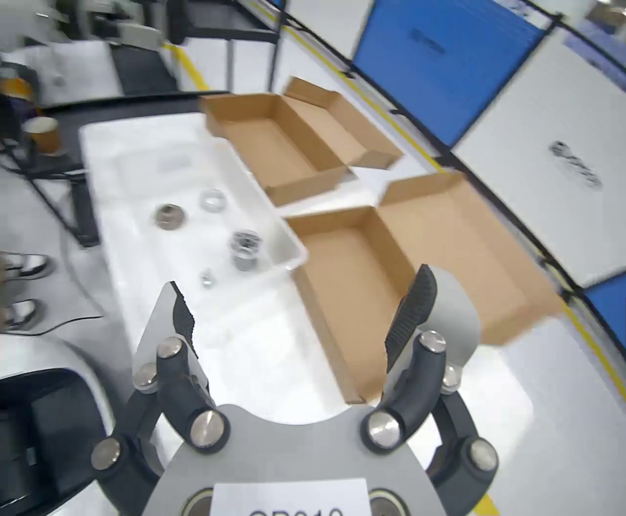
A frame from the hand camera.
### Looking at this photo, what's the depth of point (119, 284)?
The distance between the lens and point (119, 284) is 35.0 cm.

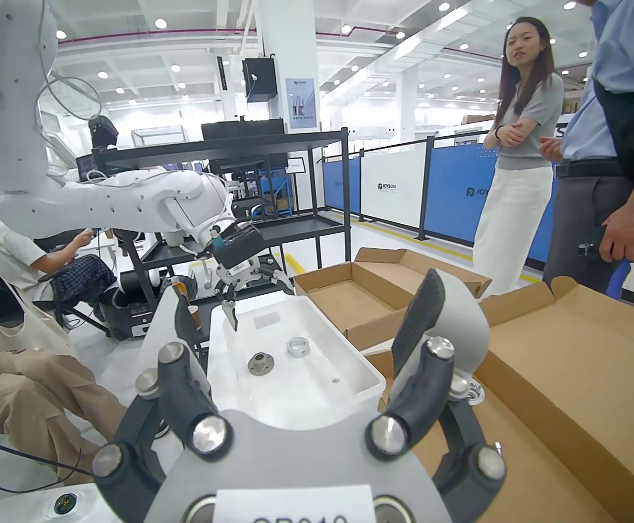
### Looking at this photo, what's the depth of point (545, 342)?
The distance between the lens and point (545, 342) is 35.0 cm.

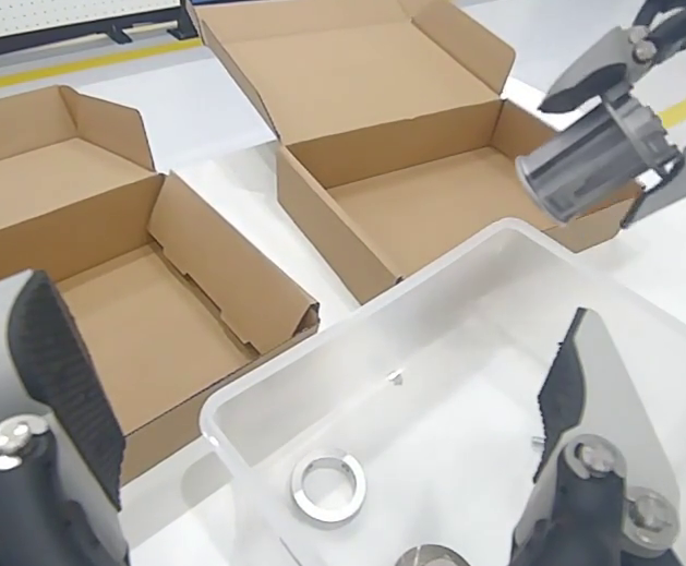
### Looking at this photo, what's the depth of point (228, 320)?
The distance between the lens and point (228, 320) is 42.9 cm.

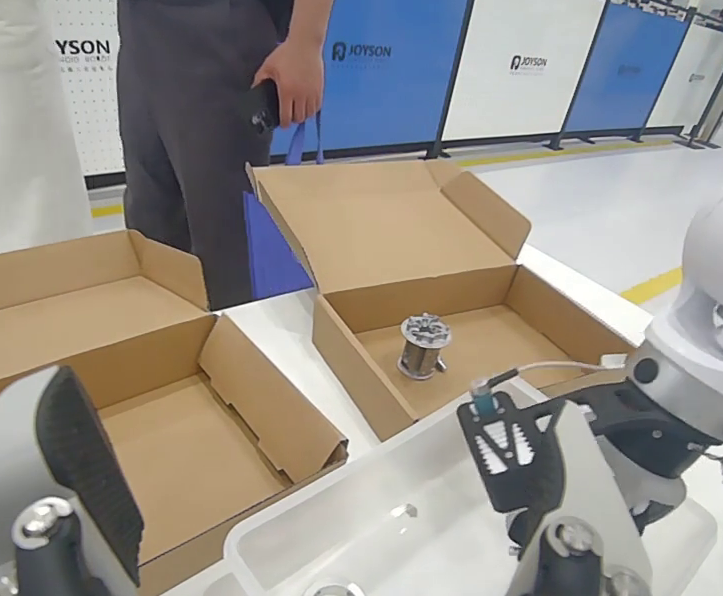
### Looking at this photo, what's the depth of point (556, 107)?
The distance between the lens and point (556, 107) is 336.2 cm.

